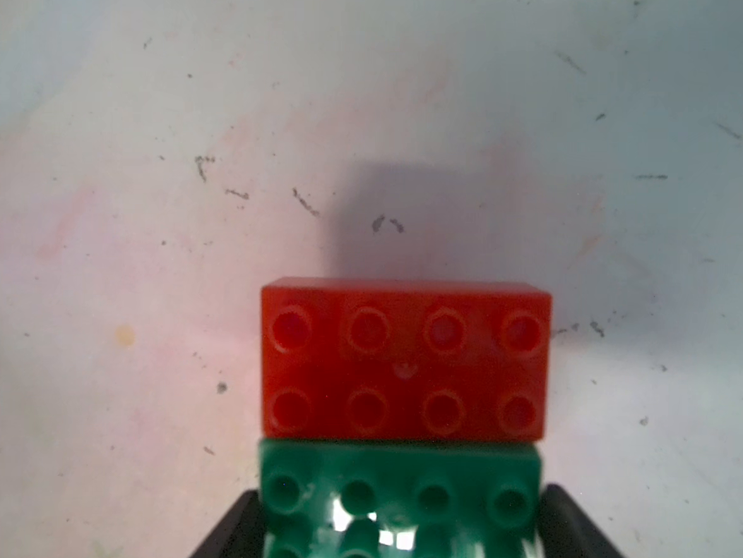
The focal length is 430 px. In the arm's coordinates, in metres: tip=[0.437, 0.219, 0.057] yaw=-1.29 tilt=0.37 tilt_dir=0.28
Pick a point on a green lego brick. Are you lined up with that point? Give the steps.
Green lego brick: at (379, 512)
Where the gripper would land: (393, 505)
Gap right in the picture ≈ -0.003 m
Gap up in the picture ≈ 0.005 m
Picture right, in the arm's axes = (cos(yaw), sin(yaw)) = (cos(-1.29), sin(-1.29)) = (0.277, -0.961)
Picture up, in the arm's axes = (-sin(yaw), cos(yaw)) = (0.961, 0.277)
Move = gap right · picture right + gap up · picture up = -0.003 · (0.277, -0.961) + 0.005 · (0.961, 0.277) = (0.004, 0.004) m
Goal = tip + move = (0.437, 0.219) + (0.004, 0.004) = (0.441, 0.223) m
Length of the move = √(0.004² + 0.004²) = 0.006 m
Lined up (within 0.02 m)? 0.006 < 0.02, so yes
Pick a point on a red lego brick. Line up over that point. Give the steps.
Red lego brick: at (387, 360)
Where the gripper would land: (393, 505)
Gap right in the picture ≈ -0.002 m
Gap up in the picture ≈ 0.034 m
Picture right, in the arm's axes = (cos(yaw), sin(yaw)) = (cos(-1.29), sin(-1.29)) = (0.277, -0.961)
Picture up, in the arm's axes = (-sin(yaw), cos(yaw)) = (0.961, 0.277)
Move = gap right · picture right + gap up · picture up = -0.002 · (0.277, -0.961) + 0.034 · (0.961, 0.277) = (0.032, 0.011) m
Goal = tip + move = (0.437, 0.219) + (0.032, 0.011) = (0.469, 0.230) m
Length of the move = √(0.032² + 0.011²) = 0.034 m
Lined up already (within 0.02 m)? 0.034 ≥ 0.02, so no
